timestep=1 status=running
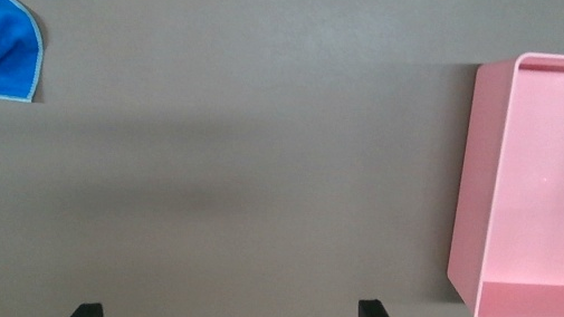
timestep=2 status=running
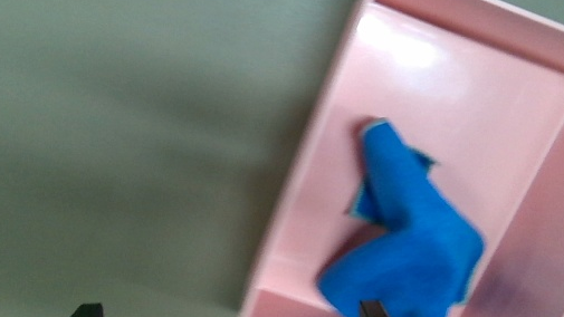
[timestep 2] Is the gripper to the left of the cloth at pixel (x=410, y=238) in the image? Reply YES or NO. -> YES
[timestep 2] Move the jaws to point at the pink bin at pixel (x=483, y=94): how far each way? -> right by 21.5 cm, up by 8.4 cm
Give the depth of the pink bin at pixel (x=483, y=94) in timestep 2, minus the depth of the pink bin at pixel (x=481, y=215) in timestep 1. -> -12.0 cm
